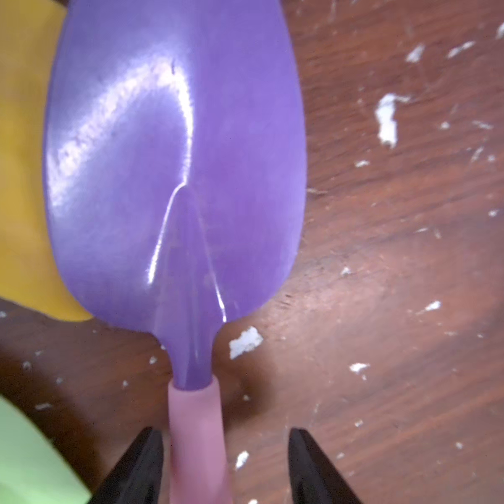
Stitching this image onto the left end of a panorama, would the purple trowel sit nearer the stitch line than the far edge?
No

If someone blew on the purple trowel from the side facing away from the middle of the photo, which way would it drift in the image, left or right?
Right

